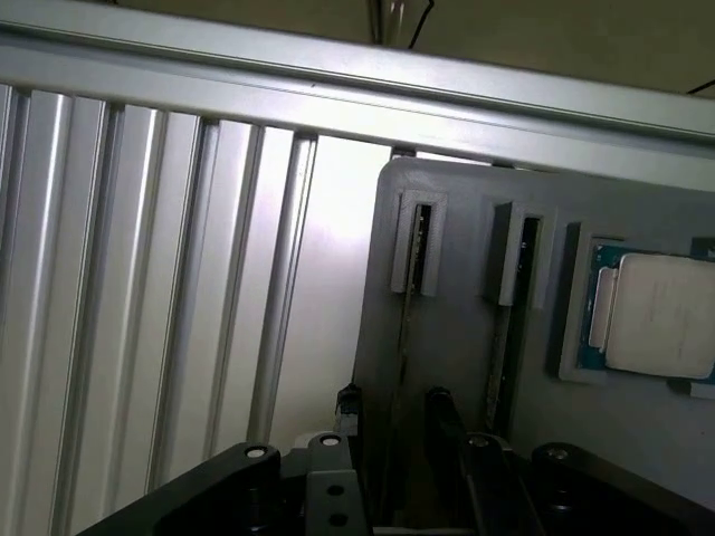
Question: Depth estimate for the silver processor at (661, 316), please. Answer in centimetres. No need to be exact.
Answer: 15 cm

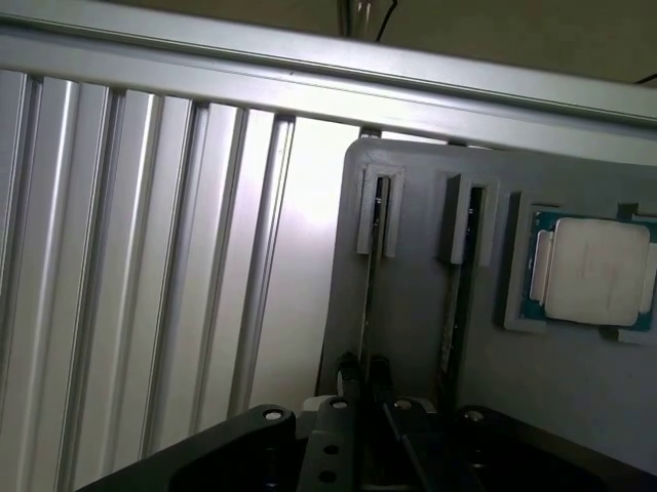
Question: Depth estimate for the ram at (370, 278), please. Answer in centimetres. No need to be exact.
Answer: 18 cm

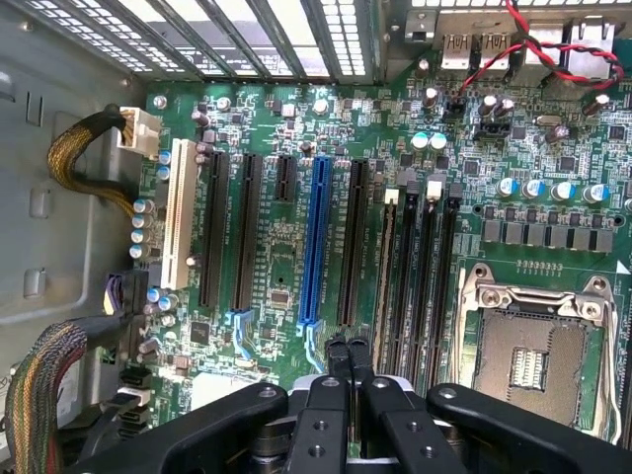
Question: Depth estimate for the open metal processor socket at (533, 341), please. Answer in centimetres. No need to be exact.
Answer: 20 cm

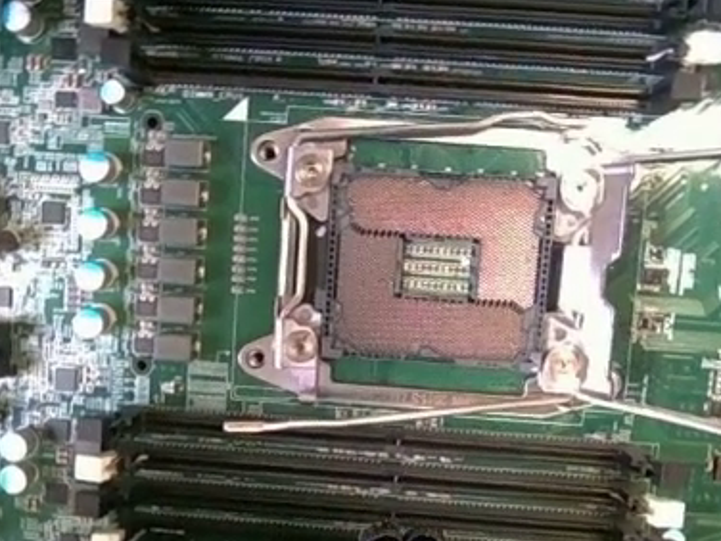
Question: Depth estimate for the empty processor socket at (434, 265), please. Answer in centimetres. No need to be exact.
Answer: 20 cm

